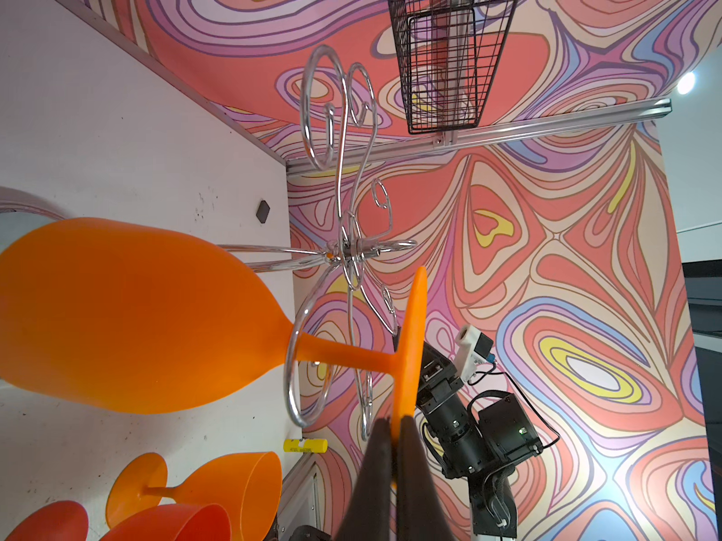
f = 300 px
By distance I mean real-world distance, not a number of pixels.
* **the spot at (665, 390) to the spot at (530, 311) dist:** 0.325 m.
* **camera range to the spot at (530, 311):** 0.713 m.
* **the spot at (466, 290) camera depth:** 0.758 m.
* **farther from camera (the spot at (577, 301) vs the spot at (465, 411)):** The spot at (577, 301).
* **sensor-to-spot at (665, 390) distance:** 0.629 m.
